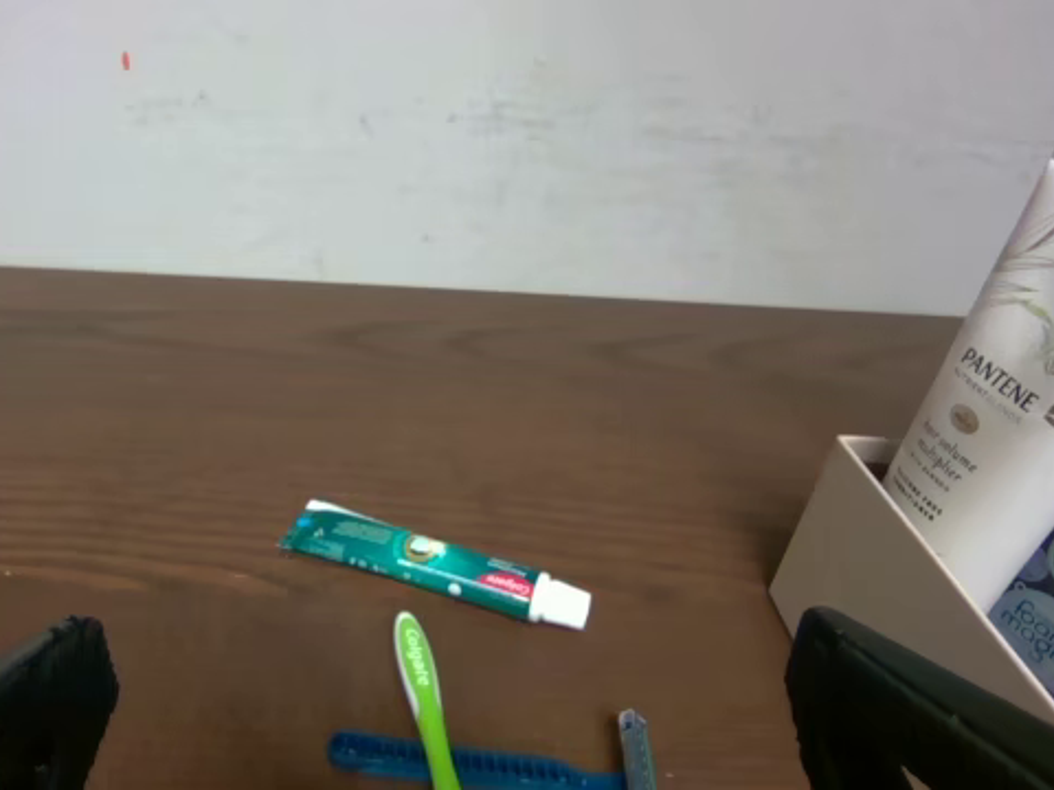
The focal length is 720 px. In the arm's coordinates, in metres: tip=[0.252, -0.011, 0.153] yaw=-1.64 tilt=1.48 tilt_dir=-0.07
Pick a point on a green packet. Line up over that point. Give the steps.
Green packet: pixel (337, 536)
Where the gripper would land: below the picture
Error right in the picture ≈ -0.032 m
Error up in the picture ≈ 0.188 m
Picture right, in the arm's axes = (cos(yaw), sin(yaw)) = (cos(-1.64), sin(-1.64)) = (-0.069, -0.998)
Picture up, in the arm's axes = (-sin(yaw), cos(yaw)) = (0.998, -0.069)
Move = error right * picture right + error up * picture up = -0.032 * (-0.069, -0.998) + 0.188 * (0.998, -0.069) = (0.190, 0.019) m
New position = tip + move = (0.252, -0.011) + (0.190, 0.019) = (0.442, 0.008) m
Length of the move = sqrt(0.190^2 + 0.019^2) = 0.191 m
Already lined up (within 0.02 m)? 0.191 >= 0.02, so no
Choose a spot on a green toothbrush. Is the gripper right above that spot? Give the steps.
Green toothbrush: pixel (411, 639)
Where the gripper would land: below the picture
Error right in the picture ≈ 0.005 m
Error up in the picture ≈ 0.127 m
Picture right, in the arm's axes = (cos(yaw), sin(yaw)) = (cos(-1.64), sin(-1.64)) = (-0.069, -0.998)
Picture up, in the arm's axes = (-sin(yaw), cos(yaw)) = (0.998, -0.069)
Move = error right * picture right + error up * picture up = 0.005 * (-0.069, -0.998) + 0.127 * (0.998, -0.069) = (0.126, -0.014) m
New position = tip + move = (0.252, -0.011) + (0.126, -0.014) = (0.378, -0.025) m
Length of the move = sqrt(0.126^2 + (-0.014)^2) = 0.127 m
Lined up (within 0.02 m)? 0.127 >= 0.02, so no
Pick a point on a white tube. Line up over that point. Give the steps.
White tube: pixel (1022, 426)
Where the gripper would land: below the picture
Error right in the picture ≈ 0.189 m
Error up in the picture ≈ 0.123 m
Picture right, in the arm's axes = (cos(yaw), sin(yaw)) = (cos(-1.64), sin(-1.64)) = (-0.069, -0.998)
Picture up, in the arm's axes = (-sin(yaw), cos(yaw)) = (0.998, -0.069)
Move = error right * picture right + error up * picture up = 0.189 * (-0.069, -0.998) + 0.123 * (0.998, -0.069) = (0.110, -0.197) m
New position = tip + move = (0.252, -0.011) + (0.110, -0.197) = (0.362, -0.208) m
Length of the move = sqrt(0.110^2 + (-0.197)^2) = 0.226 m
Already lined up (within 0.02 m)? 0.226 >= 0.02, so no
